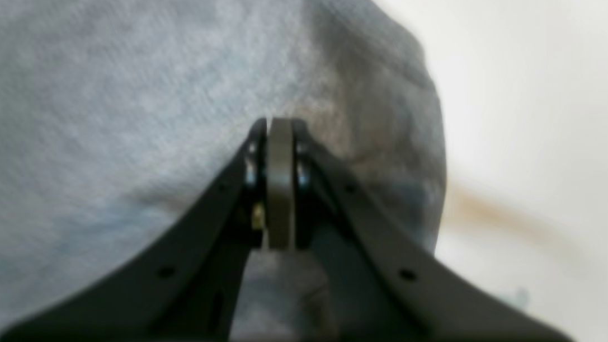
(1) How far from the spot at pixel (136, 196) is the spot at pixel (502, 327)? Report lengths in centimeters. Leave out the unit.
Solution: 17.0
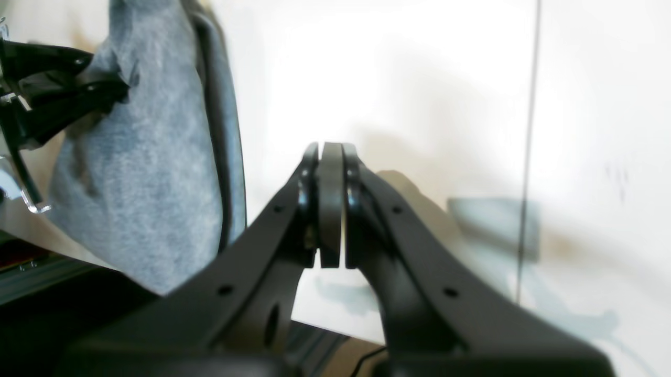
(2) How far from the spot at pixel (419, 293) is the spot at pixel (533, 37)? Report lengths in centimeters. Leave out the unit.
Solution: 13.3
